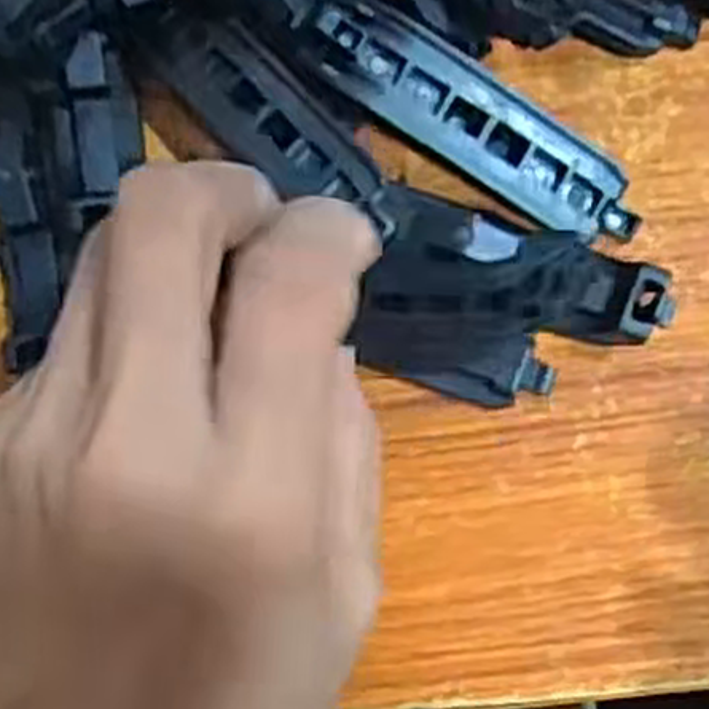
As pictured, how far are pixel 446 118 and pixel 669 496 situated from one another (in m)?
0.09

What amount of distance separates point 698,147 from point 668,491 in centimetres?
7.1

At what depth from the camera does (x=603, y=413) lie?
0.25m

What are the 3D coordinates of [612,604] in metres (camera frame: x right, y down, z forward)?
(0.052, 0.050, 0.245)

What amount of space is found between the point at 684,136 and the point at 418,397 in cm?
7.6

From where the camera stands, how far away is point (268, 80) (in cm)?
26.4

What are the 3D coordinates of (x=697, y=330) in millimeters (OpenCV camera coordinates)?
(69, -5, 252)

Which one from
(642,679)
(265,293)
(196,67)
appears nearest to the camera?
(265,293)

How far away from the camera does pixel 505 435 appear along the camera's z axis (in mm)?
256

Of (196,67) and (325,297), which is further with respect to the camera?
(196,67)

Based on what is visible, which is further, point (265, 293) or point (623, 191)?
point (623, 191)

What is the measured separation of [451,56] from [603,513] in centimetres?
9.4

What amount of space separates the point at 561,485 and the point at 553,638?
0.03 meters

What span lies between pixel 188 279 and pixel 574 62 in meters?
0.11

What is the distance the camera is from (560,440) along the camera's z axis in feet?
0.83

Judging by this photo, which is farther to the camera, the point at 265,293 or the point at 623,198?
the point at 623,198

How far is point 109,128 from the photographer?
0.28 metres

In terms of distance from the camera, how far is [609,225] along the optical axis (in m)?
0.26

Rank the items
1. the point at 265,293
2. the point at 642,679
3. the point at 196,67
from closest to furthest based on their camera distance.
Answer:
the point at 265,293 < the point at 642,679 < the point at 196,67

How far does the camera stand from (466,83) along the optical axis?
0.25 metres

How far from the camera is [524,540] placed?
251 mm

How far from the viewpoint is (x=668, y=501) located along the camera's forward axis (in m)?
0.25

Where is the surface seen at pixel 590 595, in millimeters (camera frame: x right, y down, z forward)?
(47, 48, 246)
